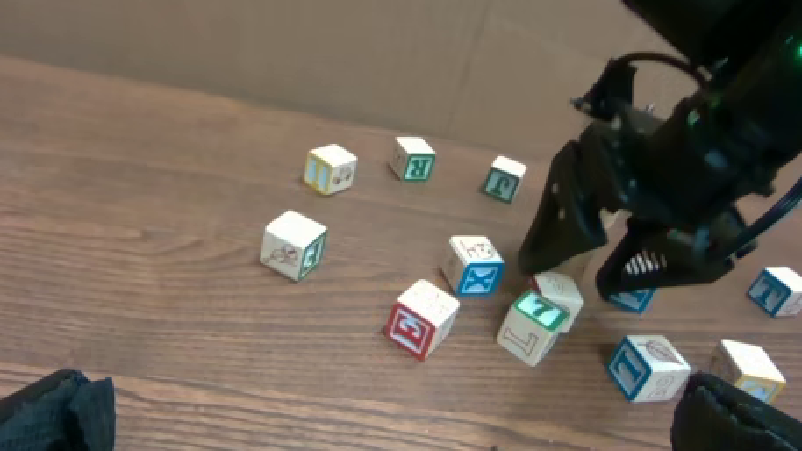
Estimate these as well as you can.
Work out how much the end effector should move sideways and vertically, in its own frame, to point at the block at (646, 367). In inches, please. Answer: Right 6 in; down 6 in.
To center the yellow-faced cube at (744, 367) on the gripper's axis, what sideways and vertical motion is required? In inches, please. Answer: Right 9 in; down 7 in.
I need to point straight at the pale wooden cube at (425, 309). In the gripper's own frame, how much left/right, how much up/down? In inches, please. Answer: Right 1 in; down 5 in.
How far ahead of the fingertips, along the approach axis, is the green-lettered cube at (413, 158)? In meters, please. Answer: 0.41 m.
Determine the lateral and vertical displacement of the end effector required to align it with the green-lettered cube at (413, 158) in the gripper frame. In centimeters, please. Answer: Right 4 cm; down 12 cm.
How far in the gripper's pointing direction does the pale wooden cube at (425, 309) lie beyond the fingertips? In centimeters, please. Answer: 20 cm.
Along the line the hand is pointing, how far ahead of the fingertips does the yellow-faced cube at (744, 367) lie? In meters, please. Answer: 0.20 m.
